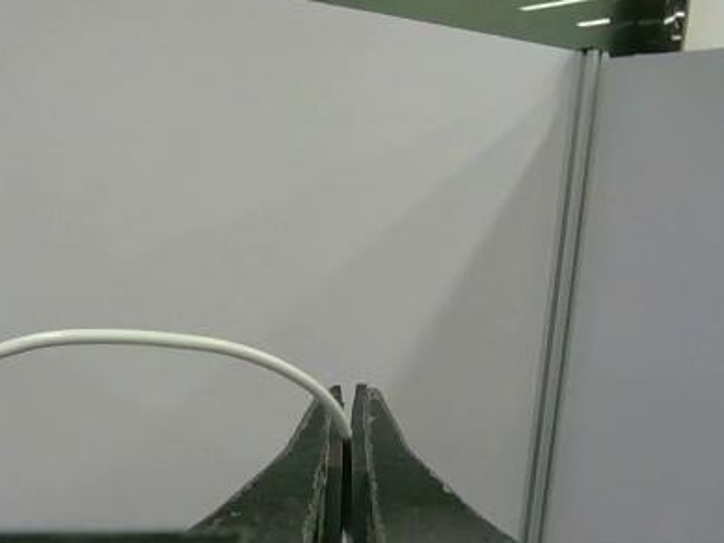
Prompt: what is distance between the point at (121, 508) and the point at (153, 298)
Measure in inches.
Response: Close to 8.6 inches.

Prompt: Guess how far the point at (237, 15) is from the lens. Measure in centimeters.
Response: 71.8 centimeters, roughly.

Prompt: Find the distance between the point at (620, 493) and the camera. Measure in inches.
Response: It's 37.3 inches away.

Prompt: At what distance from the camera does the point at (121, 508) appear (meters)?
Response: The camera is 0.724 meters from the point at (121, 508).

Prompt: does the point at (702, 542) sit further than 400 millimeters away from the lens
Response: Yes.

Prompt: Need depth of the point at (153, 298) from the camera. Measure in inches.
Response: Roughly 28.1 inches from the viewpoint.

